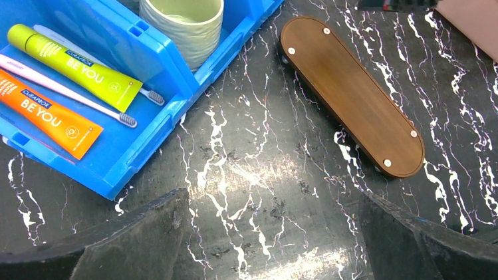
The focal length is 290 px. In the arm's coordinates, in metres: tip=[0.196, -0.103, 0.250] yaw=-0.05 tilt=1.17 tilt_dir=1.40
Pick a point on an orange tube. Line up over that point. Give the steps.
Orange tube: at (71, 130)
Spot straight below the gripper: (222, 225)
Error right in the picture ≈ -0.183 m
Error up in the picture ≈ 0.102 m
Picture right, in the arm's axes = (cos(yaw), sin(yaw)) = (cos(-0.05), sin(-0.05)) = (0.999, -0.050)
Picture up, in the arm's axes = (-sin(yaw), cos(yaw)) = (0.050, 0.999)
Move = error right · picture right + error up · picture up = -0.183 · (0.999, -0.050) + 0.102 · (0.050, 0.999) = (-0.178, 0.111) m
Target = tip + move = (0.196, -0.103) + (-0.178, 0.111) = (0.018, 0.008) m
Distance to move = √((-0.178)² + 0.111²) = 0.210 m
Already lined up (within 0.02 m)? 0.210 ≥ 0.02, so no
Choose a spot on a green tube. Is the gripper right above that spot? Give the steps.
Green tube: at (108, 83)
Spot straight below the gripper: (222, 225)
Error right in the picture ≈ -0.154 m
Error up in the picture ≈ 0.167 m
Picture right, in the arm's axes = (cos(yaw), sin(yaw)) = (cos(-0.05), sin(-0.05)) = (0.999, -0.050)
Picture up, in the arm's axes = (-sin(yaw), cos(yaw)) = (0.050, 0.999)
Move = error right · picture right + error up · picture up = -0.154 · (0.999, -0.050) + 0.167 · (0.050, 0.999) = (-0.145, 0.175) m
Target = tip + move = (0.196, -0.103) + (-0.145, 0.175) = (0.051, 0.072) m
Distance to move = √((-0.145)² + 0.175²) = 0.227 m
Lined up (within 0.02 m)? 0.227 ≥ 0.02, so no
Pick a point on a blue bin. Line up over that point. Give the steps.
Blue bin: at (96, 23)
Spot straight below the gripper: (222, 225)
Error right in the picture ≈ -0.156 m
Error up in the picture ≈ 0.202 m
Picture right, in the arm's axes = (cos(yaw), sin(yaw)) = (cos(-0.05), sin(-0.05)) = (0.999, -0.050)
Picture up, in the arm's axes = (-sin(yaw), cos(yaw)) = (0.050, 0.999)
Move = error right · picture right + error up · picture up = -0.156 · (0.999, -0.050) + 0.202 · (0.050, 0.999) = (-0.146, 0.210) m
Target = tip + move = (0.196, -0.103) + (-0.146, 0.210) = (0.050, 0.107) m
Distance to move = √((-0.146)² + 0.210²) = 0.256 m
Already lined up (within 0.02 m)? 0.256 ≥ 0.02, so no
